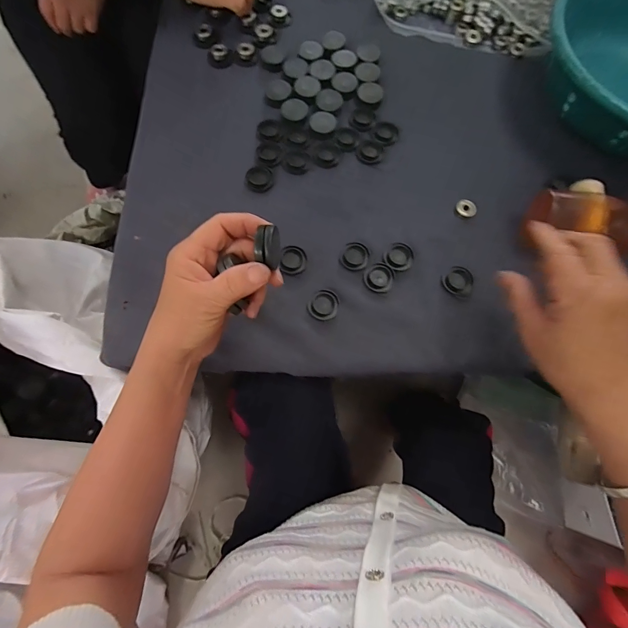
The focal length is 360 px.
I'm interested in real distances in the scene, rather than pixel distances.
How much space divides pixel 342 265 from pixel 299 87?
0.817ft

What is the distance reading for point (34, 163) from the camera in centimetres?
105.2

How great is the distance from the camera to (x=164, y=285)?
0.27 meters

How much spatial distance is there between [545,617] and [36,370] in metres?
0.64

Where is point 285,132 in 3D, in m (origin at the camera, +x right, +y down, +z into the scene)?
(-0.036, -0.226, 0.452)

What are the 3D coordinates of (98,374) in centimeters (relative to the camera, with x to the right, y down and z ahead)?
(-23.9, 6.7, 40.2)

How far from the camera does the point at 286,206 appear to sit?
0.42 meters

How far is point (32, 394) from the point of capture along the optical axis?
49.7 cm

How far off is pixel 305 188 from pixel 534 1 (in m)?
0.43

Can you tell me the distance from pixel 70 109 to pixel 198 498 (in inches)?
31.30

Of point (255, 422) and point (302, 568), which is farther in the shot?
point (255, 422)

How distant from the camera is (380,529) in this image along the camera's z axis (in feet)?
1.00

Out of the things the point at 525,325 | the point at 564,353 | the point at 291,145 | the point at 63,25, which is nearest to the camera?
the point at 564,353

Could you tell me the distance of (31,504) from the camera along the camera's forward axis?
0.36m

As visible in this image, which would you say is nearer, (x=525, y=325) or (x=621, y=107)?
(x=525, y=325)

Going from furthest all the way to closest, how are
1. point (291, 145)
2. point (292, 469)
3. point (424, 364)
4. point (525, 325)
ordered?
point (291, 145), point (292, 469), point (424, 364), point (525, 325)

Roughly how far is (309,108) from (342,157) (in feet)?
0.27

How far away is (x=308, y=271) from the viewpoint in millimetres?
396

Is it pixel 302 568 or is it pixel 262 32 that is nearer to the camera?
pixel 302 568

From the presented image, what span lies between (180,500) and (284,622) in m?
0.24

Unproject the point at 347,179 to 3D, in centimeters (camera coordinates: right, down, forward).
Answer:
(4.1, -16.1, 43.6)

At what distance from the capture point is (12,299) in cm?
47.2

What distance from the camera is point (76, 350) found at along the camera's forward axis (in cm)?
38.9
